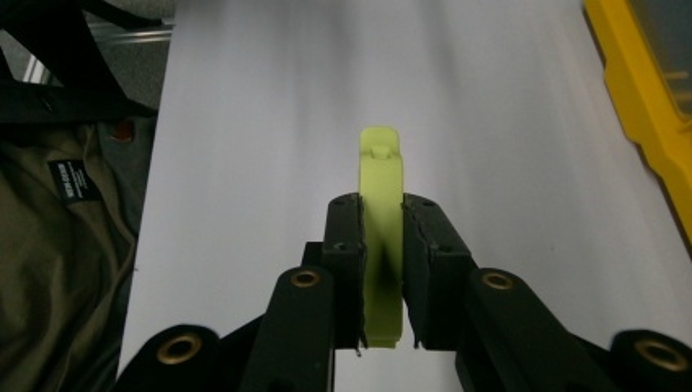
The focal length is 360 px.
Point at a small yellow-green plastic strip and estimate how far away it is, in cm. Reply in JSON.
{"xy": [381, 190], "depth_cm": 8.7}
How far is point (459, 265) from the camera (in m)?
0.069
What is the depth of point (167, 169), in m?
0.246
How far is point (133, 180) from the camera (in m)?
0.350
